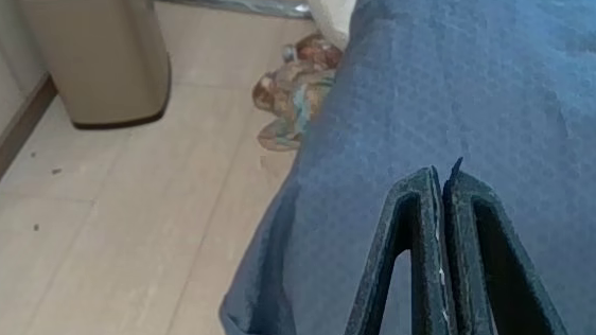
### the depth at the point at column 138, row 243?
1125 mm.

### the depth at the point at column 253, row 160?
1211 mm.

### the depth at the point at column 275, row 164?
1204 mm.

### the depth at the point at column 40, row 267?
1116 mm.

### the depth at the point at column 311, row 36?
1394 mm.

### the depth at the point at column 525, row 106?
375 mm.

